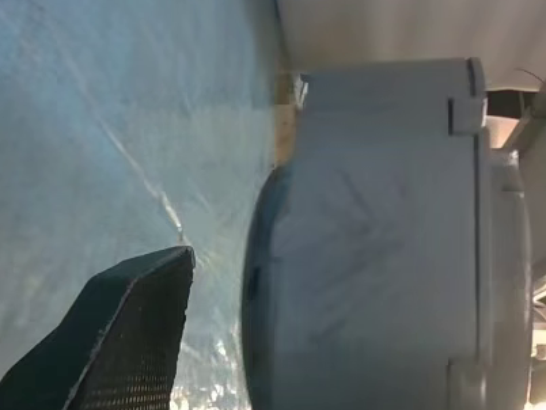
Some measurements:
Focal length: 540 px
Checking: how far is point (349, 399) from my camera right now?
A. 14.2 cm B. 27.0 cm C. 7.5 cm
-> C
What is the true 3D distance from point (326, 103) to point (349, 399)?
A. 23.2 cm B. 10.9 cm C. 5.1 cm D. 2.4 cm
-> C
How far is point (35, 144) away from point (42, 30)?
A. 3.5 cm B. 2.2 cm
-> A
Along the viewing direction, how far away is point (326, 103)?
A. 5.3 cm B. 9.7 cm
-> B
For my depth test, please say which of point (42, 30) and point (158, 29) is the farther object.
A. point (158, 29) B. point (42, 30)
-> A
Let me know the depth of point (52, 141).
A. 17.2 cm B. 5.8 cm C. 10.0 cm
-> A
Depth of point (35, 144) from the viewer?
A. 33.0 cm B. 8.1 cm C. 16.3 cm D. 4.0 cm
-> C
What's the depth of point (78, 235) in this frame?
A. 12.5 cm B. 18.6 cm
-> B
